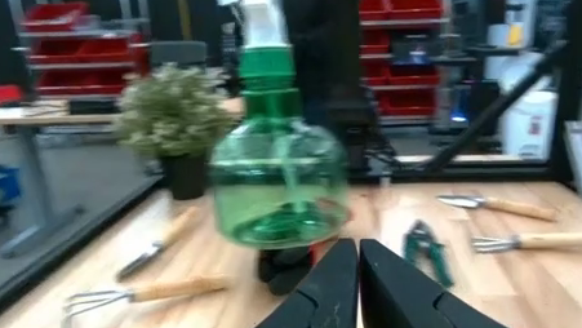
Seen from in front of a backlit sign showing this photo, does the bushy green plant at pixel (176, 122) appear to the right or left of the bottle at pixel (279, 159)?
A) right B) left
B

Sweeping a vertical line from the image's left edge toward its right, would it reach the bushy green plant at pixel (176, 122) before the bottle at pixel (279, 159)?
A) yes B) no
A

